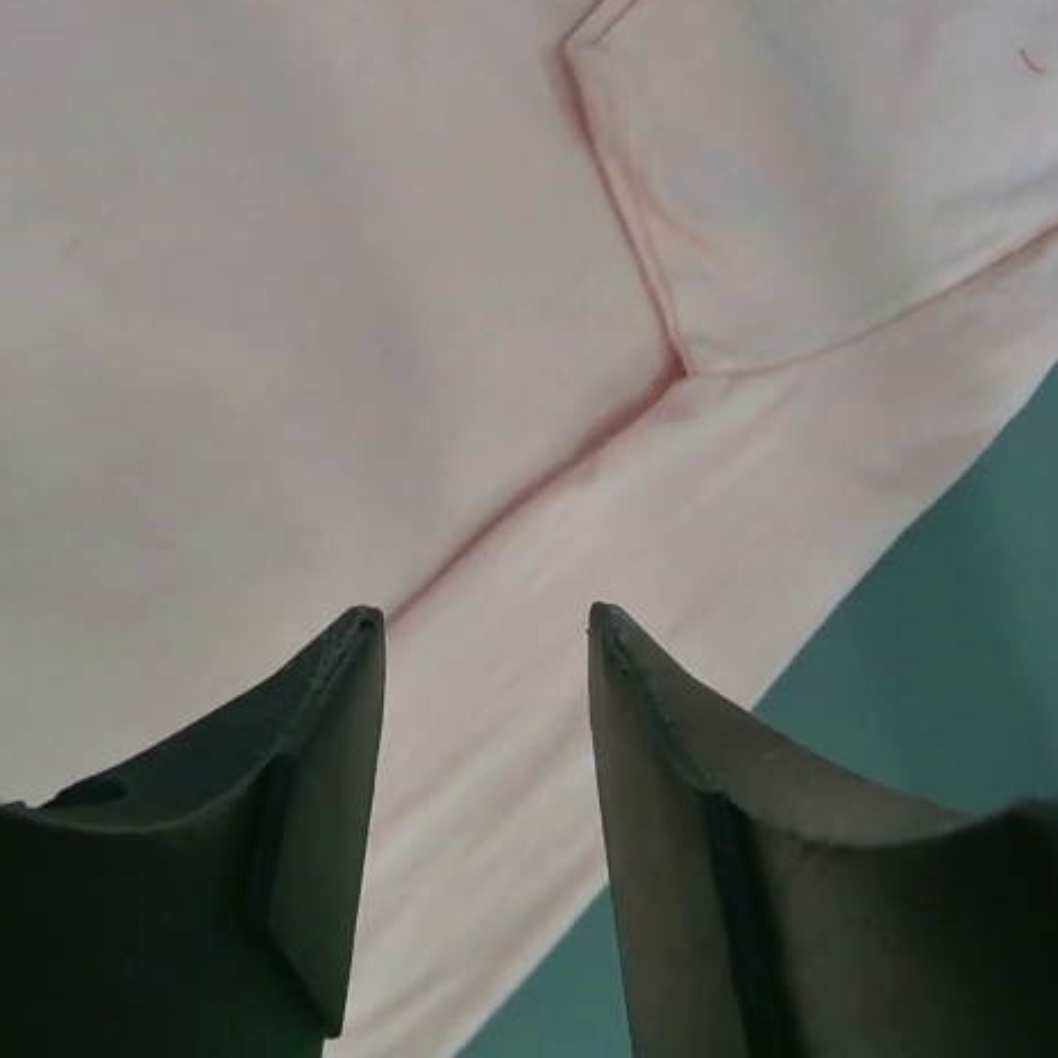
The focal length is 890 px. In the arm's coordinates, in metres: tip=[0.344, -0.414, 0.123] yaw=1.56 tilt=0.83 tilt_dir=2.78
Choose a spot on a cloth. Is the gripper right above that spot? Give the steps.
Cloth: at (196, 309)
Where the gripper would land: (362, 550)
Gap right in the picture ≈ -0.041 m
Gap up in the picture ≈ 0.062 m
Picture right, in the arm's axes = (cos(yaw), sin(yaw)) = (cos(1.56), sin(1.56)) = (0.011, 1.000)
Picture up, in the arm's axes = (-sin(yaw), cos(yaw)) = (-1.000, 0.011)
Move = gap right · picture right + gap up · picture up = -0.041 · (0.011, 1.000) + 0.062 · (-1.000, 0.011) = (-0.062, -0.040) m
Goal = tip + move = (0.344, -0.414) + (-0.062, -0.040) = (0.282, -0.454) m
Distance to move = √((-0.062)² + (-0.040)²) = 0.074 m
Lined up (within 0.02 m)? 0.074 ≥ 0.02, so no
